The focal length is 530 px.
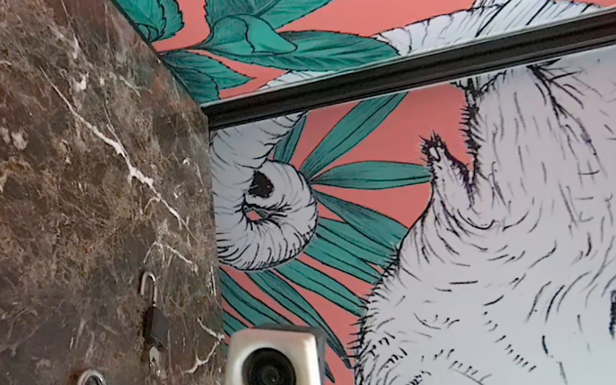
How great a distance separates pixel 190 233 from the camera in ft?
2.068

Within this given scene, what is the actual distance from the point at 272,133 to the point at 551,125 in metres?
0.359

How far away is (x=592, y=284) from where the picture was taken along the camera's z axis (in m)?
0.759

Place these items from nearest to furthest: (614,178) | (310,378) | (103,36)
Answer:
1. (310,378)
2. (103,36)
3. (614,178)

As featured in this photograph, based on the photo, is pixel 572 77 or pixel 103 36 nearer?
pixel 103 36

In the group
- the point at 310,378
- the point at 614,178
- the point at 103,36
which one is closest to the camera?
the point at 310,378

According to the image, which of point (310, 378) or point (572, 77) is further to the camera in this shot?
point (572, 77)

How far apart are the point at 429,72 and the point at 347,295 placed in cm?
30.7

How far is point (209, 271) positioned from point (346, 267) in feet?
0.678

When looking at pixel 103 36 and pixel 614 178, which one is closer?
pixel 103 36

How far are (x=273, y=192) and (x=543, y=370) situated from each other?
1.324 ft

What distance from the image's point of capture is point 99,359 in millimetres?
365

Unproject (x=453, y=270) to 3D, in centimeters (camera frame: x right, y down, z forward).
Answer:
(18.0, 10.0, 77.9)

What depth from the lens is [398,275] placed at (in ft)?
2.573

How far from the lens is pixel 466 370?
2.460 ft

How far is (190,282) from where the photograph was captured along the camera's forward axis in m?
0.604

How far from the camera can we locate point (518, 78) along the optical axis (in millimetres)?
824

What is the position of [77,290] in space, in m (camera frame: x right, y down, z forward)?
(-0.162, 0.064, 0.347)

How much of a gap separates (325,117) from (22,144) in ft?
1.882

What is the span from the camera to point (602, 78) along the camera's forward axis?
813 millimetres

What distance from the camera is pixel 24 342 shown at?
0.276 m

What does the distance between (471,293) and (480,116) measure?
0.224 metres

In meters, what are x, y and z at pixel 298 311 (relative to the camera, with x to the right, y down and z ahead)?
(-0.019, 0.162, 0.788)
